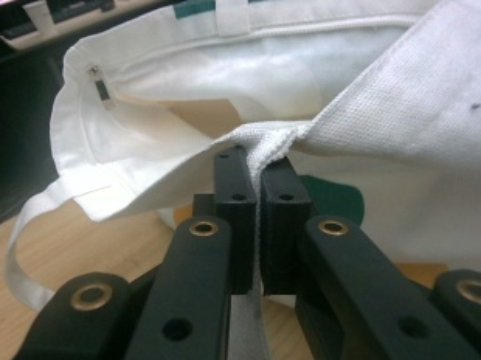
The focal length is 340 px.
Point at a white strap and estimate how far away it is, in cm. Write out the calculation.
Pixel: (233, 19)
Edges: (216, 18), (249, 18)
Span in pixels = 249 − 216 = 33 px
Physical span ≈ 2.1 cm
Depth = focal length × physical span ÷ span in pixels = 340 × 2.1 ÷ 33 = 21.6 cm
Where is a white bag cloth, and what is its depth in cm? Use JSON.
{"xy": [390, 96], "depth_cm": 11.2}
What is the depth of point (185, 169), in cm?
14.6
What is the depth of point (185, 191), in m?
0.17
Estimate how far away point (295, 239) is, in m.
0.09
